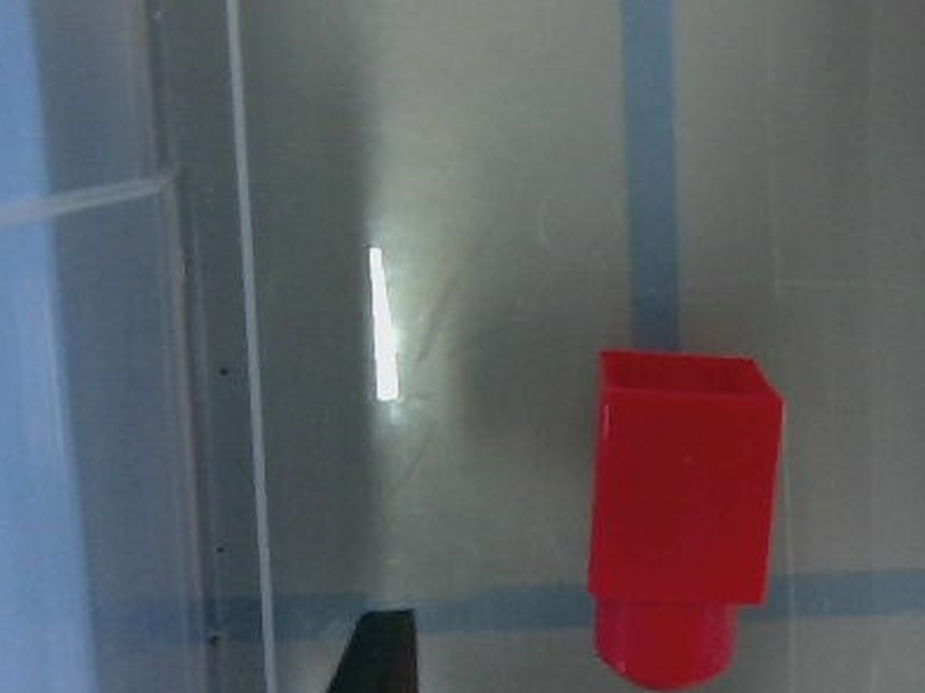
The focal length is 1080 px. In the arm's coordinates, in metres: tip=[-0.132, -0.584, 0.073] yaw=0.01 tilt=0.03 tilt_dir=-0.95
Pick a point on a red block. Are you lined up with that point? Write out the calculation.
Red block: at (689, 424)
Where the gripper would land: (663, 570)
Error right in the image: about 0.005 m
Error up in the image: about 0.026 m
Image right, in the arm's axes = (cos(yaw), sin(yaw)) = (cos(0.01), sin(0.01)) = (1.000, 0.010)
Image up, in the arm's axes = (-sin(yaw), cos(yaw)) = (-0.010, 1.000)
Move = error right * image right + error up * image up = 0.005 * (1.000, 0.010) + 0.026 * (-0.010, 1.000) = (0.005, 0.026) m
Goal = tip + move = (-0.132, -0.584) + (0.005, 0.026) = (-0.127, -0.558) m
Distance to move = sqrt(0.005^2 + 0.026^2) = 0.026 m
Lined up (within 0.02 m)? 0.026 >= 0.02, so no
